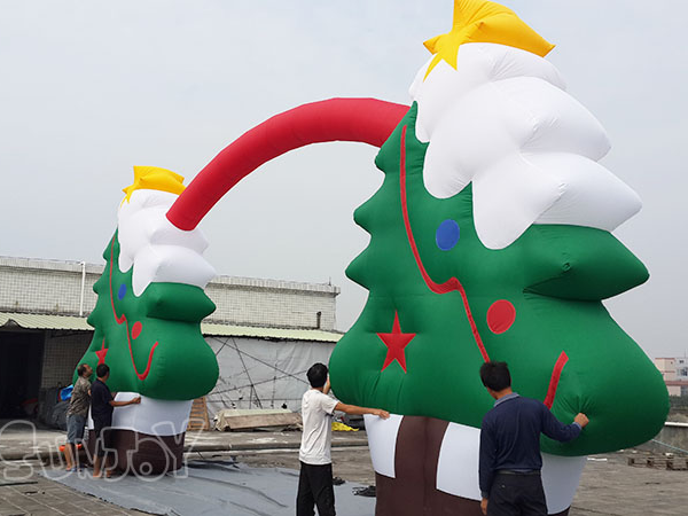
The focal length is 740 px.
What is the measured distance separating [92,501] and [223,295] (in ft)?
48.2

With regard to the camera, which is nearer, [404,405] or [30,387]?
[404,405]

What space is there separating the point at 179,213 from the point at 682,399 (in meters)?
18.7

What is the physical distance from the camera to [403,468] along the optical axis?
18.3 ft

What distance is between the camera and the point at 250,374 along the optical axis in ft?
61.8

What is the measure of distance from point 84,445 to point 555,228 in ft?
24.2

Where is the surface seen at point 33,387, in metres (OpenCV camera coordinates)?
(-8.94, 3.72, 20.97)

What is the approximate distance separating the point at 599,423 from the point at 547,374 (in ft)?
1.30

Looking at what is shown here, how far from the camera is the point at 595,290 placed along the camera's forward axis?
15.5 feet

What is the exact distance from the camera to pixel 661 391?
15.0 feet

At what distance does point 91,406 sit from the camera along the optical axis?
9.12 meters

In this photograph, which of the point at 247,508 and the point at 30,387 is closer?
the point at 247,508

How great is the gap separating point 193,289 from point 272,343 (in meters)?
9.88

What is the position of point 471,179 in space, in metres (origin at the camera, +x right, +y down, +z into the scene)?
(0.91, -0.56, 5.32)

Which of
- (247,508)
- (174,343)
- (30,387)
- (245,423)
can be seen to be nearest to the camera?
(247,508)

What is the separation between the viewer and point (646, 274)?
189 inches

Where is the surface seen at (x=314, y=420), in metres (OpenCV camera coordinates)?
(-0.23, 1.27, 5.78)

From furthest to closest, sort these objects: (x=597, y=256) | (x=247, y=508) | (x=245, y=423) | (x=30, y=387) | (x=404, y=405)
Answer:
(x=30, y=387) → (x=245, y=423) → (x=247, y=508) → (x=404, y=405) → (x=597, y=256)

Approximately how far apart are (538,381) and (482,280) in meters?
0.84

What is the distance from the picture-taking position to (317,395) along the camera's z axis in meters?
5.87

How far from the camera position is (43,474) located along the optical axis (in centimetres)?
935

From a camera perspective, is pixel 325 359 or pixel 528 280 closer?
pixel 528 280

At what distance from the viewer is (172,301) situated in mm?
9083
